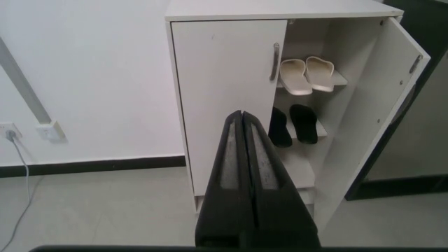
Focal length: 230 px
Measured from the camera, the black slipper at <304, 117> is 81.5 centimetres away.
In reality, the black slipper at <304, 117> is 7.4 centimetres wide.
